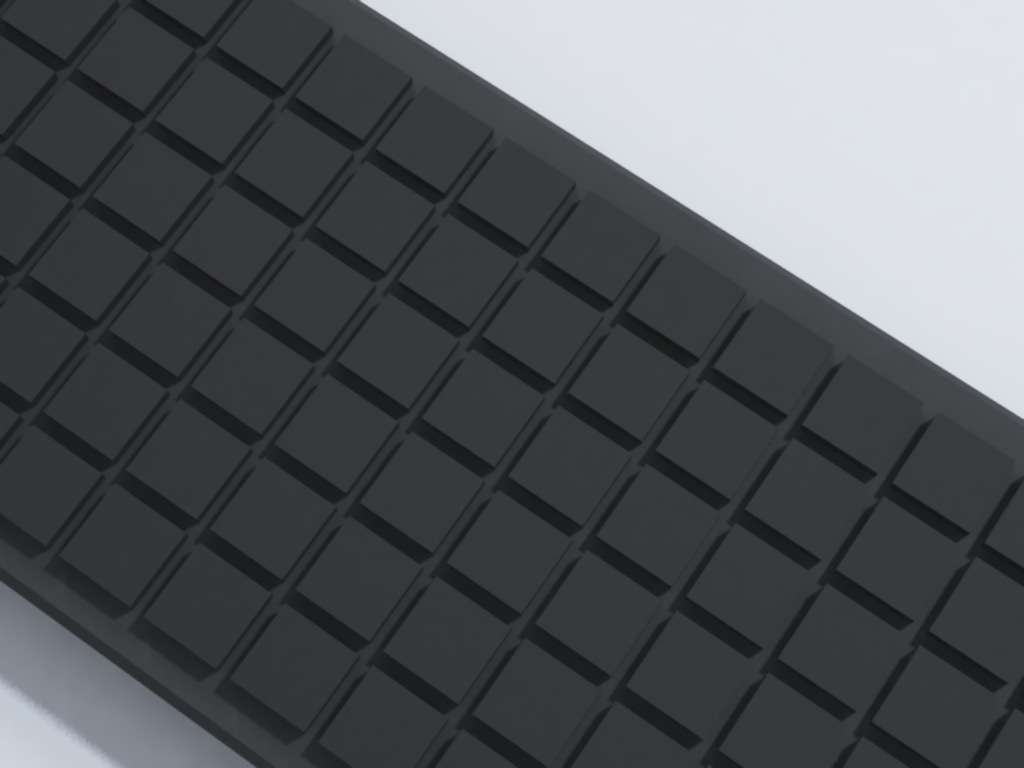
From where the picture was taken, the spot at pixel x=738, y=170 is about 35.6cm away.
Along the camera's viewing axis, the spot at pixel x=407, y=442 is 32.3cm out.
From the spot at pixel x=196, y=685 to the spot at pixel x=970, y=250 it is 16.9cm.
